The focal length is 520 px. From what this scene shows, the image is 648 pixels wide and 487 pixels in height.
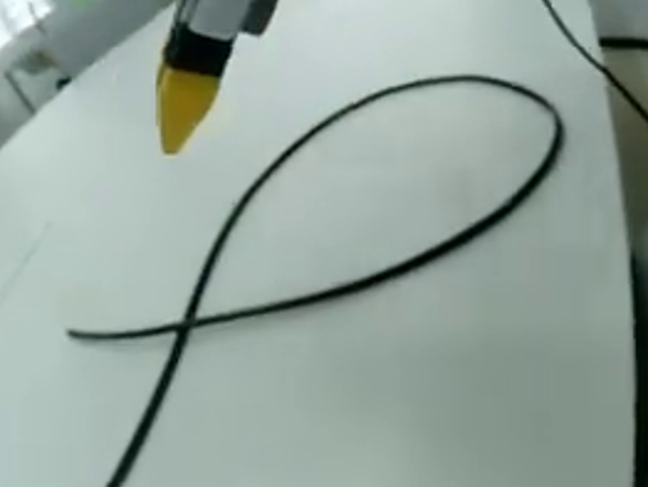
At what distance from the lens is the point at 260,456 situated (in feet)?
0.78

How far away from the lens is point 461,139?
1.248 ft

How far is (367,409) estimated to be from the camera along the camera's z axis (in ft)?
0.78

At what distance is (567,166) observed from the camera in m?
0.32

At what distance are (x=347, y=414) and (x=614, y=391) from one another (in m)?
0.13

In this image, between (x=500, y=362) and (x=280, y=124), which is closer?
(x=500, y=362)

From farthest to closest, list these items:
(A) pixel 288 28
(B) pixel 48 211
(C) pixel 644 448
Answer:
(A) pixel 288 28 > (B) pixel 48 211 > (C) pixel 644 448

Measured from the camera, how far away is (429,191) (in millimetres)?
344

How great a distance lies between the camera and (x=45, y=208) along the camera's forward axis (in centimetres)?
60.5

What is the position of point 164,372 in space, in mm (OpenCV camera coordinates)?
(-99, 74, 301)

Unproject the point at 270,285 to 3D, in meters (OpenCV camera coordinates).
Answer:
(-0.033, 0.026, 0.327)

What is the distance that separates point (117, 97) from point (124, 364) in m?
0.67

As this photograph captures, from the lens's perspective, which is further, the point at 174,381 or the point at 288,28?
the point at 288,28

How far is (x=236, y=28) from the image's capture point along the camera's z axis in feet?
0.66

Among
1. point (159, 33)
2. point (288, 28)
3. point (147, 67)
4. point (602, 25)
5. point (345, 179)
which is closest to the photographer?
point (345, 179)

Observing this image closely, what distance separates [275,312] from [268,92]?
34.7 centimetres

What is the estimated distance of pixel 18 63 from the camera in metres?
2.78

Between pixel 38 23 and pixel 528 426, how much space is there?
357.0 cm

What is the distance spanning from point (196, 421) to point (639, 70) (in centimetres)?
221.6

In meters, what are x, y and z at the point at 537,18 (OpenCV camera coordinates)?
(0.232, -0.277, 0.538)

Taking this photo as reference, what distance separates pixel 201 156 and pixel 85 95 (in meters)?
0.68

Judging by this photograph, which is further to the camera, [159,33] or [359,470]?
[159,33]

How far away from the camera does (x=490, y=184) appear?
0.33 m
